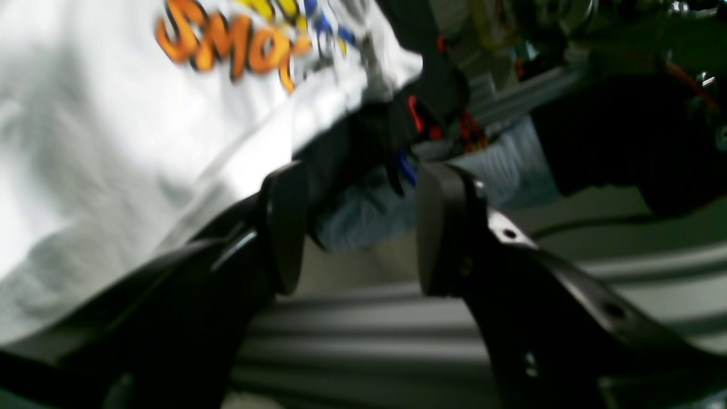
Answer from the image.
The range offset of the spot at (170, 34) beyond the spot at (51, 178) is 0.065 m.
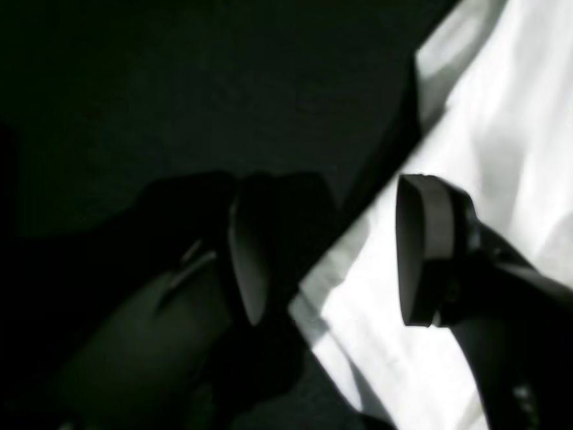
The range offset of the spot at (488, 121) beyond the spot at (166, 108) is 0.041 m.
